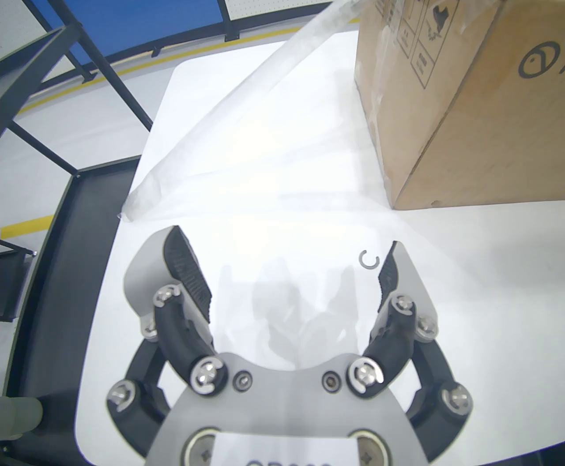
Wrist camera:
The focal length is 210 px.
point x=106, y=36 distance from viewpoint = 166.6 cm
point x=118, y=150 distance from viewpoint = 133.4 cm
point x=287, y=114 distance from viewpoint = 29.3 cm
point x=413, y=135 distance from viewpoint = 15.4 cm
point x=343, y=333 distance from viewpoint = 17.2 cm
